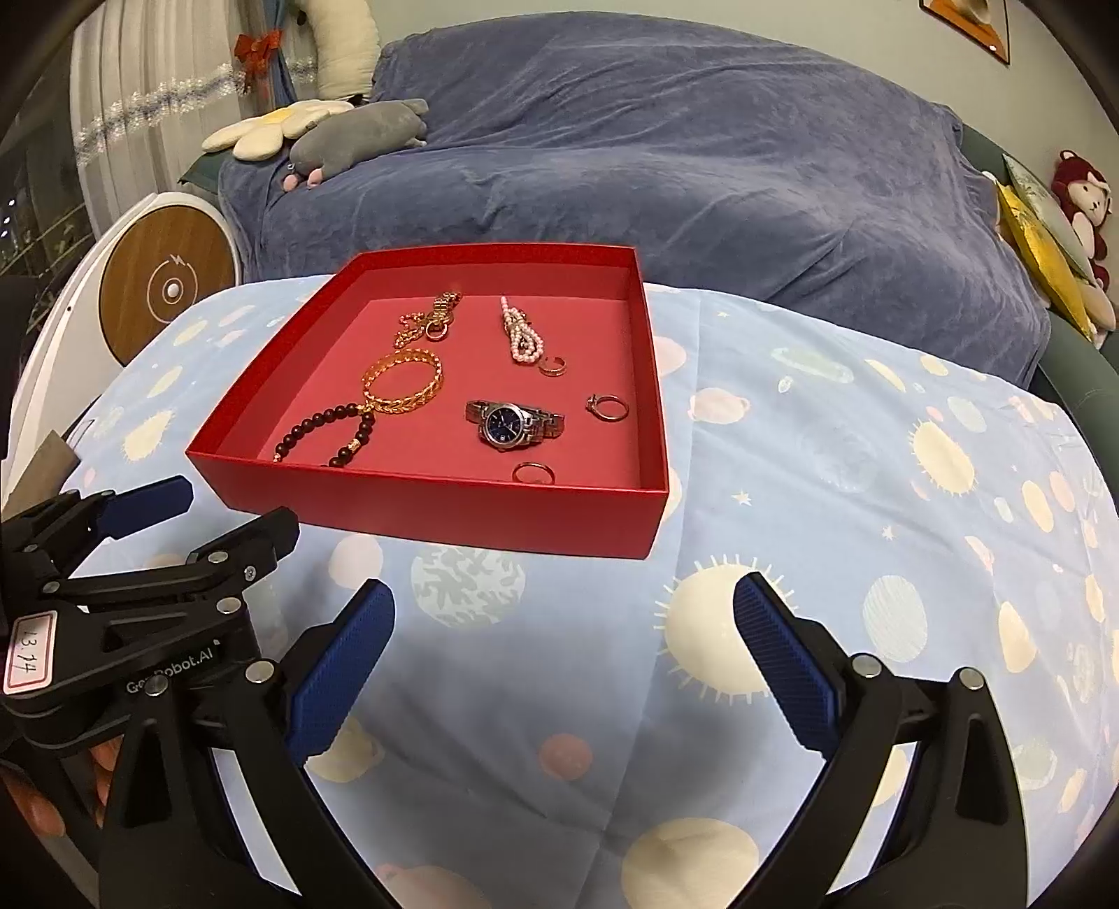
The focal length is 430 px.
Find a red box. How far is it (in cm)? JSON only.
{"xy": [448, 514], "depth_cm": 17.0}
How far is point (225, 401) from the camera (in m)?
0.19
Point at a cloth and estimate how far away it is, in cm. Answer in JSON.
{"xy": [875, 490], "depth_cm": 20.3}
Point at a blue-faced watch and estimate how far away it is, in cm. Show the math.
Pixel: (511, 424)
Edge pixels: (477, 425), (563, 430)
Size in pixels = √((563 − 477)² + (430 − 425)²) = 86 px
Physical size ≈ 4.6 cm
Depth = focal length × physical size / size in pixels = 430 × 4.6 / 86 = 23.0 cm
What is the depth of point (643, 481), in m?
0.20
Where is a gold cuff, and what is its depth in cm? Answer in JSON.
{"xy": [404, 383], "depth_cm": 26.8}
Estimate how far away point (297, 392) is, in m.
0.26
